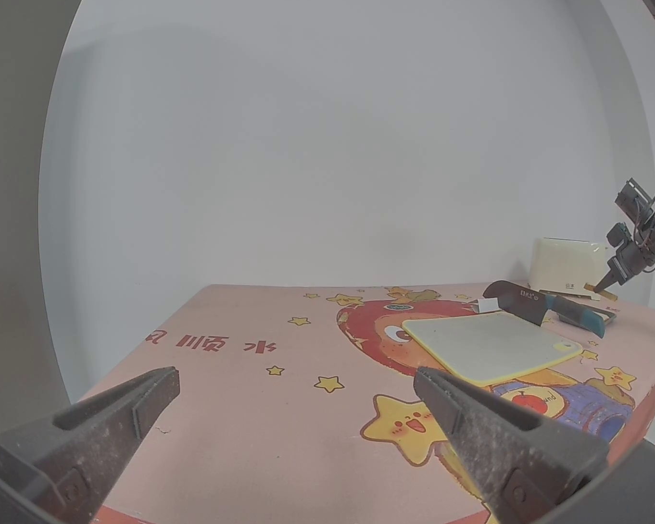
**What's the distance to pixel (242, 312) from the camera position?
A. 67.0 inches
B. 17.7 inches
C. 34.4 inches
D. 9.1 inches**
B.

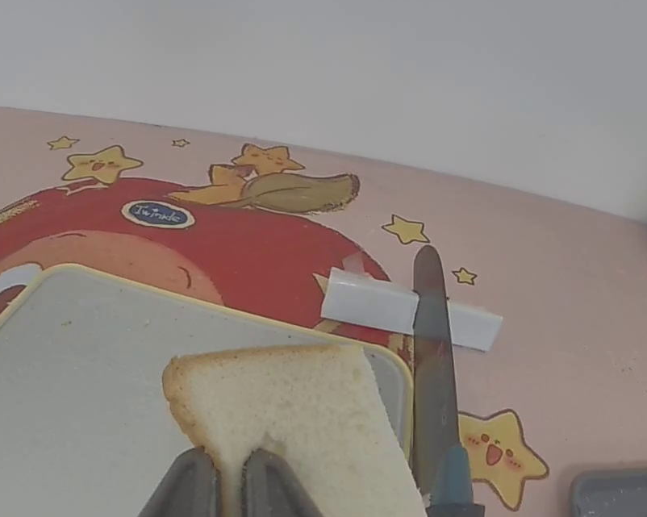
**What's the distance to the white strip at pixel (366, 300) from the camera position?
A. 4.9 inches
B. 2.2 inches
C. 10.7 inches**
C.

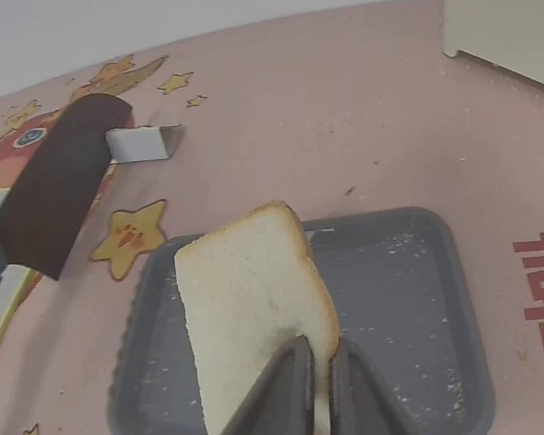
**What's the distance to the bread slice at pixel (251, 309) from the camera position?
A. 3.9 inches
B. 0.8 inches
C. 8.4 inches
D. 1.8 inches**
A.

